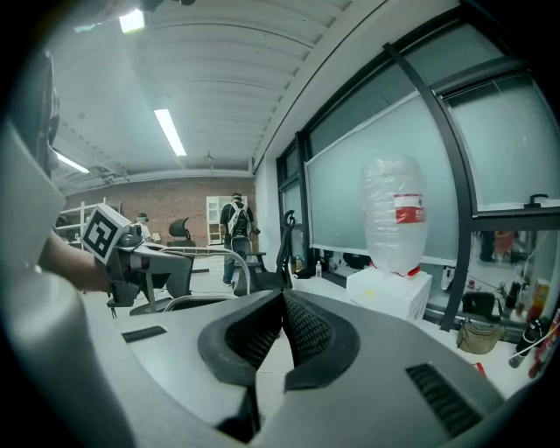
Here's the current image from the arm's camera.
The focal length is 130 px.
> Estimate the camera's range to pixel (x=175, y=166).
261.0 cm or so.
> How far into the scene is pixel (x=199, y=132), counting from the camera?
Its depth is about 189.0 cm.
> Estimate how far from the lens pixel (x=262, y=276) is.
The depth is 148.0 cm.
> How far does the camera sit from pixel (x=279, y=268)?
118.3 cm from the camera.
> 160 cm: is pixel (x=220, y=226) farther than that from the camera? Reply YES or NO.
YES
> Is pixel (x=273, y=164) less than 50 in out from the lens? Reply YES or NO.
NO
